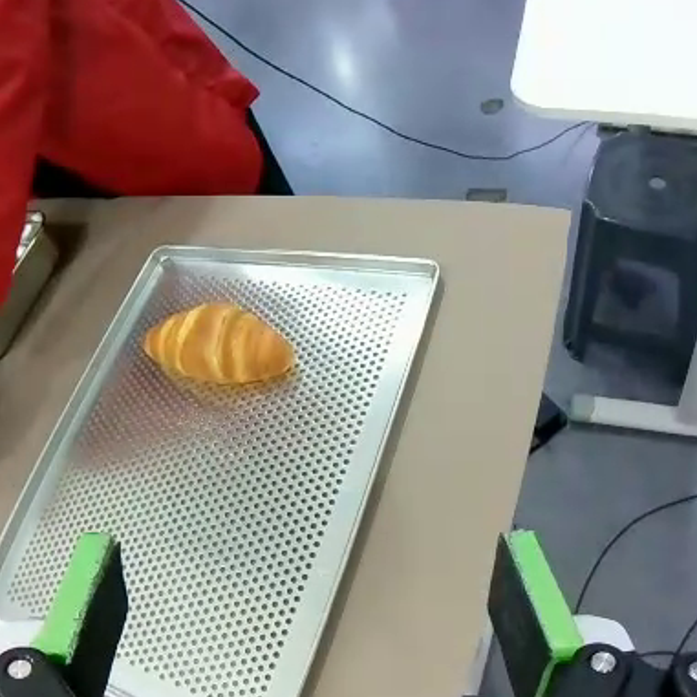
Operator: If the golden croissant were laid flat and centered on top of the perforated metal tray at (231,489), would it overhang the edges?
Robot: No.
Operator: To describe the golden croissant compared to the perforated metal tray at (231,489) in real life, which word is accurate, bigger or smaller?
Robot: Smaller.
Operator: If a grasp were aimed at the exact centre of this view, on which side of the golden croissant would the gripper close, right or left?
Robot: Right.
